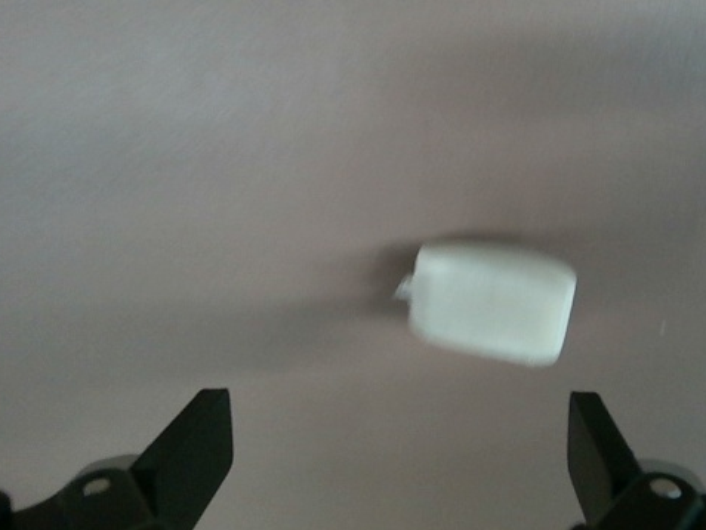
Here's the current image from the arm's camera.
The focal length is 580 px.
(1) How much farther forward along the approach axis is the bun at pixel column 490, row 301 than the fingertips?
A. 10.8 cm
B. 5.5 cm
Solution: B
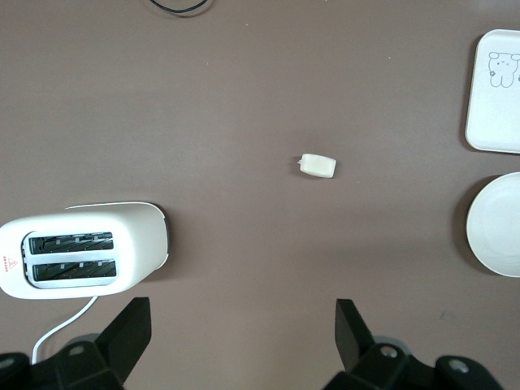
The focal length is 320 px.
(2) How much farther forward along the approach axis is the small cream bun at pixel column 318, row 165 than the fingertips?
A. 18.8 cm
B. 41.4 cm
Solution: B
